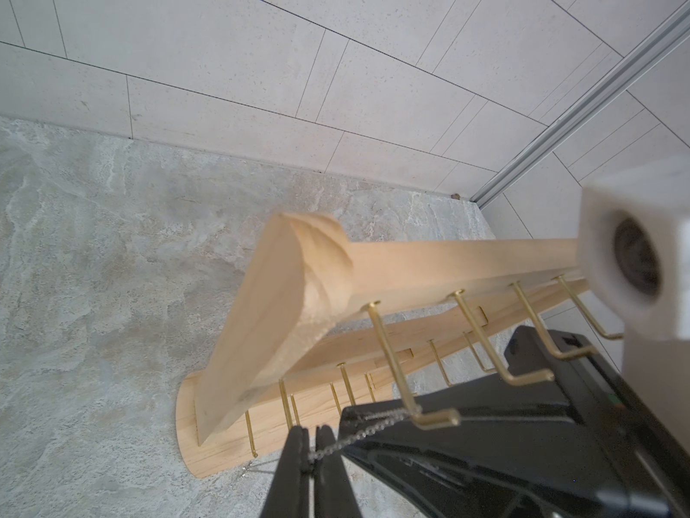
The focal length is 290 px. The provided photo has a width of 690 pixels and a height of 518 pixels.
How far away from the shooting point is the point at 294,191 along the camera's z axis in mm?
476

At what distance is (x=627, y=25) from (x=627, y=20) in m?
0.010

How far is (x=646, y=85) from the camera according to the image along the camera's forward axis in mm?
573

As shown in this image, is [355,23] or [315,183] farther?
[315,183]

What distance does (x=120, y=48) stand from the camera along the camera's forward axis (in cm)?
31.8

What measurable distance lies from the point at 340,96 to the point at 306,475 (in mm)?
480

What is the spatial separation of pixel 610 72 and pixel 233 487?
0.835 metres

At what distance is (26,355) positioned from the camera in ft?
0.706

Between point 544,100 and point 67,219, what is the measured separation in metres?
0.774

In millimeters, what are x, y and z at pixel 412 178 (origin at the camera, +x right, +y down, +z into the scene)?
(143, -163, 664)

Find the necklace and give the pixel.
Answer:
[360,434]

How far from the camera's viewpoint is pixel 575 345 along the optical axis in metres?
0.130

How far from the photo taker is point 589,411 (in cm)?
10.0

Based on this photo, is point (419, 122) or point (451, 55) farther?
point (419, 122)

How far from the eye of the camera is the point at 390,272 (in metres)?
0.083

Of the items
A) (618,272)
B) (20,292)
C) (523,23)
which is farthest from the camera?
(523,23)

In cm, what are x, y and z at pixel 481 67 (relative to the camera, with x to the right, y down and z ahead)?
(21.2, -28.4, 49.9)

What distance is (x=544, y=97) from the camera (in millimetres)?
592

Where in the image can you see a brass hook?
(433, 421)
